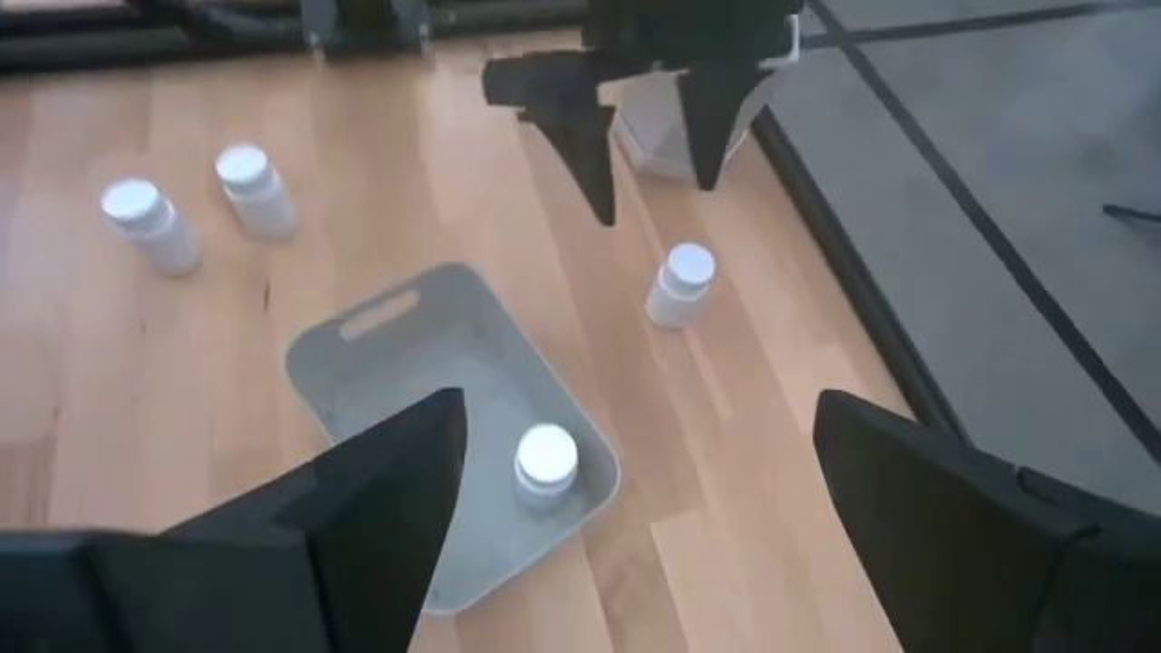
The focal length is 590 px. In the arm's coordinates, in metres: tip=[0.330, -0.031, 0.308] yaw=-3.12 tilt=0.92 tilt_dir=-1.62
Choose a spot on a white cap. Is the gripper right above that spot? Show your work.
White cap: pixel (546, 452)
Spot straight below the gripper: (550, 612)
Error right in the picture ≈ -0.008 m
Error up in the picture ≈ 0.080 m
Picture right, in the arm's axes = (cos(yaw), sin(yaw)) = (cos(-3.12), sin(-3.12)) = (-1.000, -0.022)
Picture up, in the arm's axes = (-sin(yaw), cos(yaw)) = (0.022, -1.000)
Move = error right × picture right + error up × picture up = -0.008 × (-1.000, -0.022) + 0.080 × (0.022, -1.000) = (0.010, -0.080) m
Target = tip + move = (0.330, -0.031) + (0.010, -0.080) = (0.340, -0.111) m
Length of the move = √(0.010² + (-0.080)²) = 0.081 m
Lined up (within 0.02 m)? 0.081 ≥ 0.02, so no
